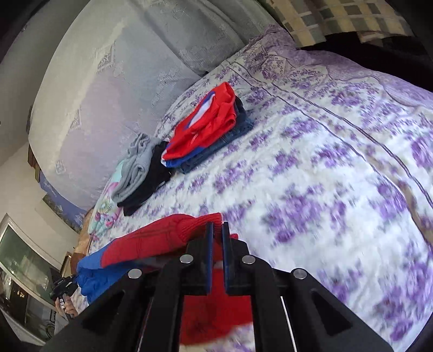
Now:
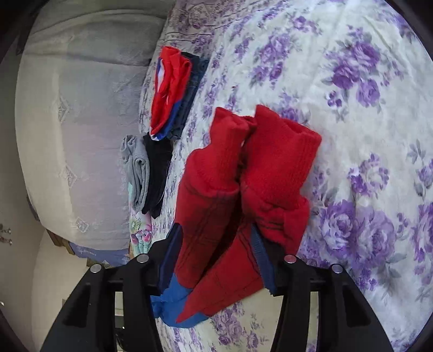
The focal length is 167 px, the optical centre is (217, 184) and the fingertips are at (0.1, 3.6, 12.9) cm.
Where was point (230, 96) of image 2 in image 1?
[242, 202]
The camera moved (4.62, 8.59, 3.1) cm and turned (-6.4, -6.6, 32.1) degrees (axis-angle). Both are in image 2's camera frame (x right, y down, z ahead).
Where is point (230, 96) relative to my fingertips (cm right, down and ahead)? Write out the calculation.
In image 1: (242, 202)
Lens distortion: too large to triangulate
Depth: about 19.3 cm
Right of the camera: about 1.7 cm
Down from the camera: about -11.3 cm
Offset = (right, down, depth) - fingertips = (1.7, -11.3, 19.3) - (0.1, 3.6, 12.9) = (1.6, -14.9, 6.4) cm
Is that point where the fingertips would close? no
